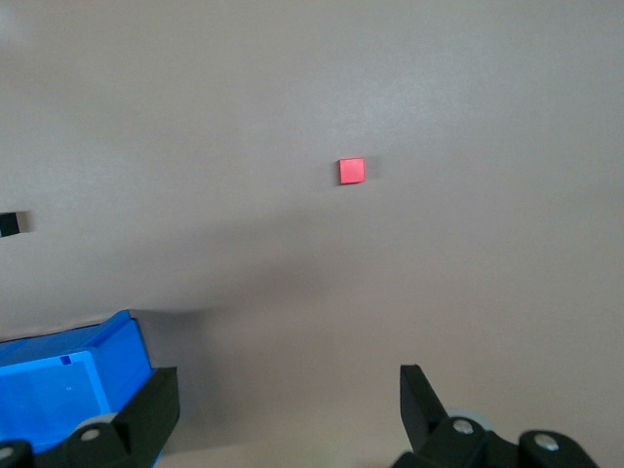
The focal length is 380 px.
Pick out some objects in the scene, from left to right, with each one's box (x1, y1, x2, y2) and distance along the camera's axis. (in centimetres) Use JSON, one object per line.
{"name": "blue plastic bin", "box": [0, 311, 153, 453], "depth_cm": 67.3}
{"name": "black cube", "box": [0, 213, 20, 237], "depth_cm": 60.8}
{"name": "red cube", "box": [339, 157, 366, 184], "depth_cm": 55.6}

